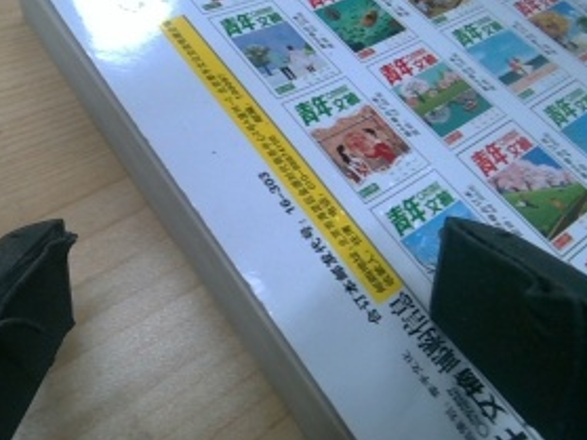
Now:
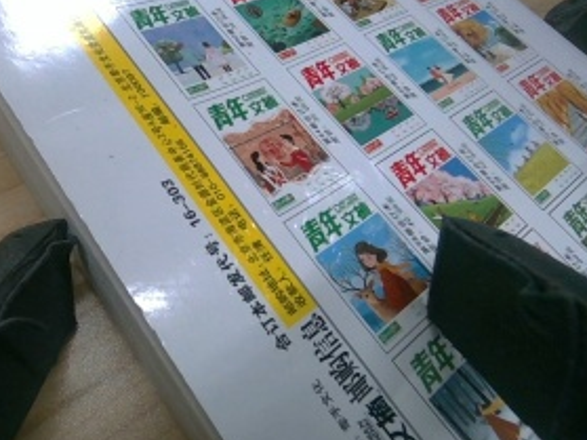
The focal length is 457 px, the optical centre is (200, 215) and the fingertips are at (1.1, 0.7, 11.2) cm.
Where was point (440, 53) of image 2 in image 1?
[519, 46]
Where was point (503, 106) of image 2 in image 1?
out of view
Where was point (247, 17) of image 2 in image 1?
[326, 20]
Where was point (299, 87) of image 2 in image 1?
[379, 84]
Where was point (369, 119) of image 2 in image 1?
[449, 112]
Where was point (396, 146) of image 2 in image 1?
[476, 137]
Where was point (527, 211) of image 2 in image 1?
out of view
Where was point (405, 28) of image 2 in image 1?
[481, 22]
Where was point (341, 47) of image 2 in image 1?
[418, 44]
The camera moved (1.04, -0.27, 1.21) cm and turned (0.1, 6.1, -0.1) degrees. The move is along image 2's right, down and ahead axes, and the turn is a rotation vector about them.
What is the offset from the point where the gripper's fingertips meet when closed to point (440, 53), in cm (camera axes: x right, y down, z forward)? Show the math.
In image 1: (519, 46)
Lens distortion: small
Corrected for the turn = (519, 46) rotated by (-0.1, -6.1, 0.1) degrees = (452, 58)
Disparity in x = 452 - 440 = 12 px
Pixels from centre = 452 - 200 = 252 px
Depth = (focal length × move right - pixels from centre × move ahead) / disparity = (457 × 1.04 - 252 × 1.21) / 12 = (475.28 - 304.92) / 12 = 170.36 / 12 = 14.2 cm
Right of the camera = (x - centre x) × depth / focal length = (440 - 200) × 14.2 / 457 = 7.5 cm
Down from the camera = (y - centre y) × depth / focal length = (53 - 215) × 14.2 / 457 = -5.0 cm
Offset = (right, down, depth) - fingertips = (7.5, -5.0, 14.2) - (1.1, 0.7, 11.2) = (6.4, -5.7, 3.0) cm
Is that point where the fingertips would close? no
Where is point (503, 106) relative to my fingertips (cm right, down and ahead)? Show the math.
In image 1: out of view, so can't triangulate
Depth by eye ≈ 13.7 cm
Right of the camera = (x - centre x) × depth / focal length = (503 - 200) × 13.7 / 457 = 9.1 cm
Down from the camera = (y - centre y) × depth / focal length = (106 - 215) × 13.7 / 457 = -3.3 cm
Offset = (right, down, depth) - fingertips = (9.1, -3.3, 13.7) - (1.1, 0.7, 11.2) = (8.0, -4.0, 2.5) cm
Is that point where the fingertips would close? no
